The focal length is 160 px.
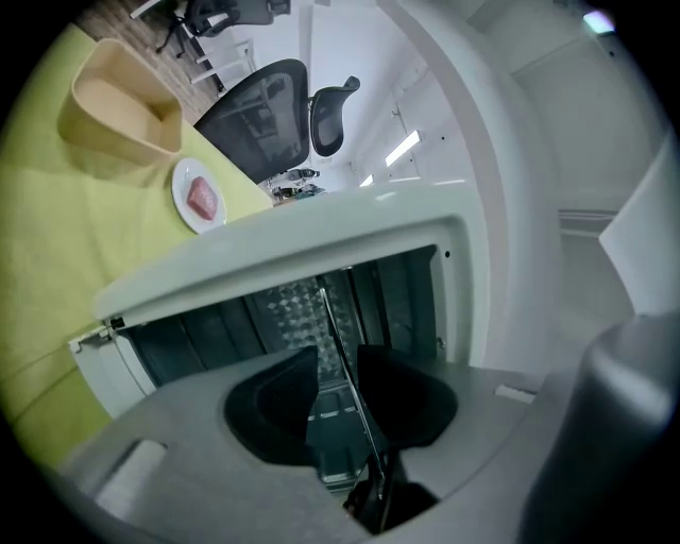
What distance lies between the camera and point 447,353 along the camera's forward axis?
9.2cm

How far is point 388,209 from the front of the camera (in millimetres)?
62

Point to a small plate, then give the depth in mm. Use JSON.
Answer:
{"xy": [200, 198], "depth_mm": 214}

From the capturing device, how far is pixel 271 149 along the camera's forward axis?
474 mm

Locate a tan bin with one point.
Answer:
(116,100)

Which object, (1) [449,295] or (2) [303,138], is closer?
(1) [449,295]

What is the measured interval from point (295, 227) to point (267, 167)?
707mm

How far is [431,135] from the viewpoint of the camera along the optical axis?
2130mm

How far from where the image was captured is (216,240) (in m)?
0.062

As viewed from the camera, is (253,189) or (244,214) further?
(253,189)

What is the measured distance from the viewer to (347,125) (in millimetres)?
3160

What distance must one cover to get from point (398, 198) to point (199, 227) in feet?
1.008

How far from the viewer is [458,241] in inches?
2.77

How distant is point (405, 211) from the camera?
63 millimetres

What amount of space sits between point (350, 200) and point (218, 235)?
0.202ft

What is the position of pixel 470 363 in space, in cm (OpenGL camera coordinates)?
(8.5, -6.0, -7.7)

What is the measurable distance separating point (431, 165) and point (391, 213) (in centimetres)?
362.3

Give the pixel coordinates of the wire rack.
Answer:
(332, 316)

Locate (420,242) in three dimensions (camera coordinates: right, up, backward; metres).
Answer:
(0.039, 0.014, -0.071)

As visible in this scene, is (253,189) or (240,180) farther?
(253,189)
